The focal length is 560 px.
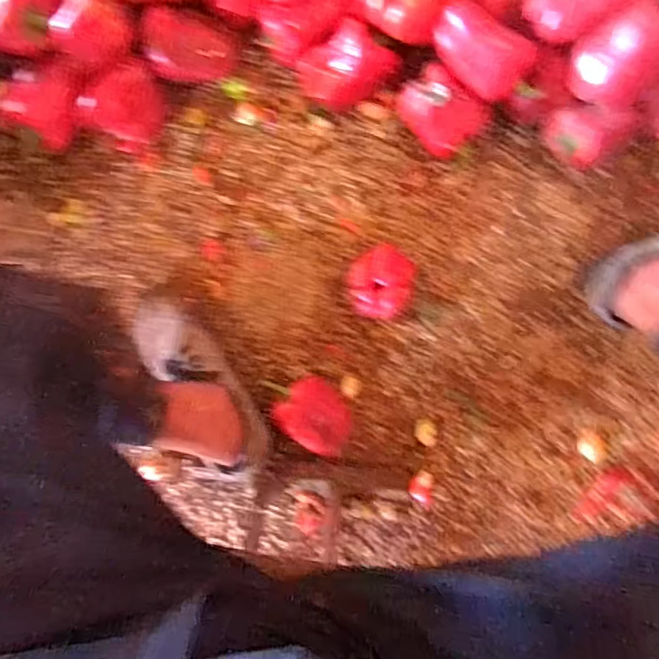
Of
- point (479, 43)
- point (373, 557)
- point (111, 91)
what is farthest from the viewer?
point (373, 557)

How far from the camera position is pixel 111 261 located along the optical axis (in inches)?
29.86

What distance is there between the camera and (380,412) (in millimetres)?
739

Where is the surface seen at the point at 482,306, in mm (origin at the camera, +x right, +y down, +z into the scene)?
(198, -31, 718)

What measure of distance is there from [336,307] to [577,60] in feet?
1.307

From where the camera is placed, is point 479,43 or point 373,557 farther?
point 373,557

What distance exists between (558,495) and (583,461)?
0.174ft

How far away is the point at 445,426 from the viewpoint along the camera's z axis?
0.732 meters

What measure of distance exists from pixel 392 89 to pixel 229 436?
0.464 metres

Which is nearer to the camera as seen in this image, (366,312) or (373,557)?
(366,312)

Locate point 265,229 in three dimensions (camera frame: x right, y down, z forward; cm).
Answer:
(-8.5, -13.4, 73.0)

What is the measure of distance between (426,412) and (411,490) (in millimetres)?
100

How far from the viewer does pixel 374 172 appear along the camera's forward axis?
2.355ft

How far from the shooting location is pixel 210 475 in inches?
30.07

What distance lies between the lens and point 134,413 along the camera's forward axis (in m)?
0.530

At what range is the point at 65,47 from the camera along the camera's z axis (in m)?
0.617

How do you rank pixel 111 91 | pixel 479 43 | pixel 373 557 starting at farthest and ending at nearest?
pixel 373 557, pixel 111 91, pixel 479 43

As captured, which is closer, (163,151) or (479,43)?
(479,43)

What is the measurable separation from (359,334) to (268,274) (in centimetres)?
14.3

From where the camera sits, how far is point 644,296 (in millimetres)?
589

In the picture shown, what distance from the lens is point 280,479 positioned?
0.732 m

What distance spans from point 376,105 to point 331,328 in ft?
0.986

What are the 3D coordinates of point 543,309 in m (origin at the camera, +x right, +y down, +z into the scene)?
(0.272, -0.027, 0.711)
